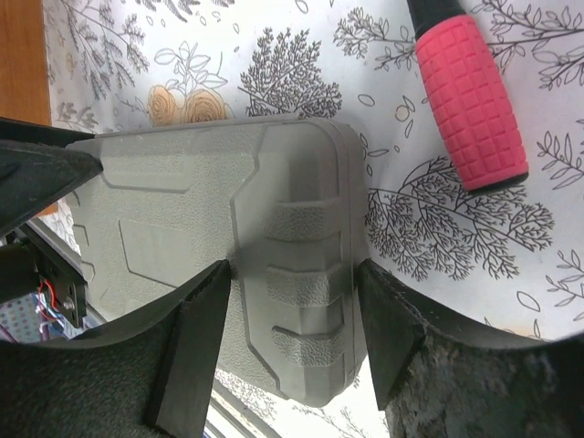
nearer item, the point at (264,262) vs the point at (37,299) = point at (264,262)
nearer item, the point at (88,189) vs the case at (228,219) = case at (228,219)
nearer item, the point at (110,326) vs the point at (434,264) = point at (110,326)
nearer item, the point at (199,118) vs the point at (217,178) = point at (217,178)
